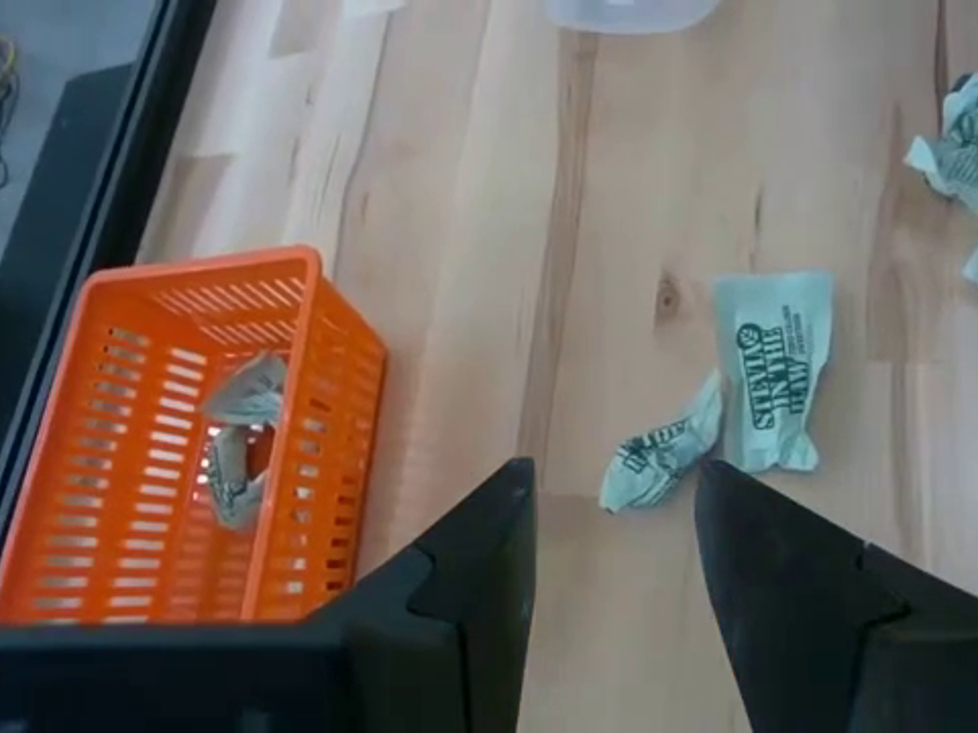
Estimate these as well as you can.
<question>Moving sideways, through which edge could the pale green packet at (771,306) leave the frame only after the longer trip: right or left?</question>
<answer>left</answer>
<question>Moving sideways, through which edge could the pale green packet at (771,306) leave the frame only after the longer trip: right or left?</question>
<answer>left</answer>
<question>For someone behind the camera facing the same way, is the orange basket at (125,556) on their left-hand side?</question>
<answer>yes</answer>
